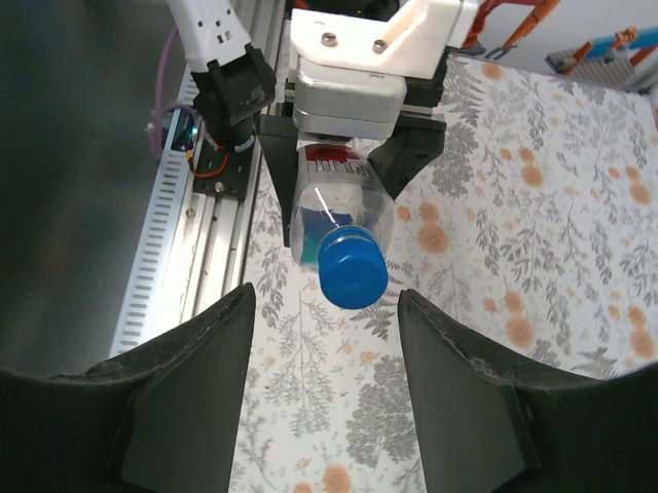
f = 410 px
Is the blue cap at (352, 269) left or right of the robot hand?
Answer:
Should be right.
